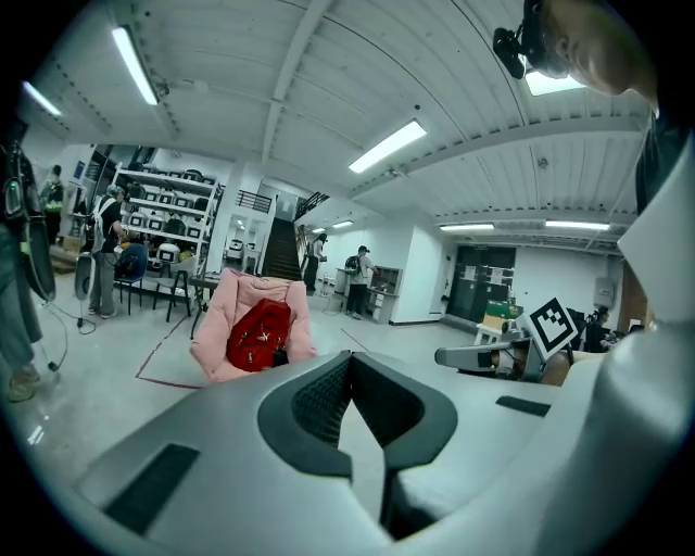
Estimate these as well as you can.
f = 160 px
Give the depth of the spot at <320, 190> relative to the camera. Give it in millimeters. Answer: It's 3399mm away.
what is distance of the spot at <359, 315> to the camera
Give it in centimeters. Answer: Roughly 381.4cm.
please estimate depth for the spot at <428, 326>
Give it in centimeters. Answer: Depth: 416.2cm.
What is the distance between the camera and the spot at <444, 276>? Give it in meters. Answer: Maybe 4.793m.
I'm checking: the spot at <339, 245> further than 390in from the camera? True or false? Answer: false
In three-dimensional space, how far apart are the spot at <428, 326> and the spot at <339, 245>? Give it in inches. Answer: That's roughly 157.9in.
